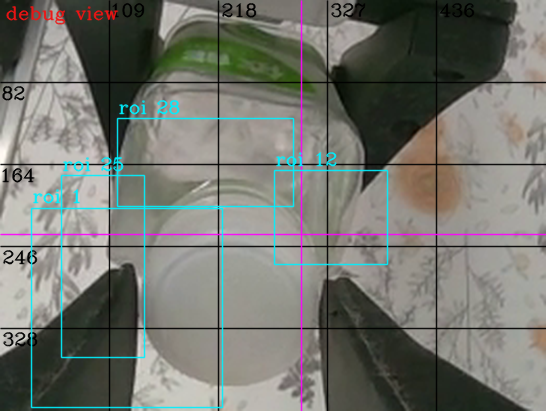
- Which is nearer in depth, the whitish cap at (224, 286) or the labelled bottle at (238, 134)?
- I'd say the whitish cap.
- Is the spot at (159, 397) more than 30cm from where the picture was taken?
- yep
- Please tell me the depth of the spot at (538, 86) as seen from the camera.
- Depth: 57.8cm.
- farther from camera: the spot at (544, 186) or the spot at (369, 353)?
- The spot at (544, 186) is further.
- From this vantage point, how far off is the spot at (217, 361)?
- Roughly 15.4cm.
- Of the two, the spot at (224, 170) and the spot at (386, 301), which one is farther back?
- The spot at (386, 301), by depth.
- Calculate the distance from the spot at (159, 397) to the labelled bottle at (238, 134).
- Approximately 30.1cm.
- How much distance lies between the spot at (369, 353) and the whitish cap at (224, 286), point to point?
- Close to 4.9cm.
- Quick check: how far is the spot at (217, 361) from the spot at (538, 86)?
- Looks like 48.0cm.
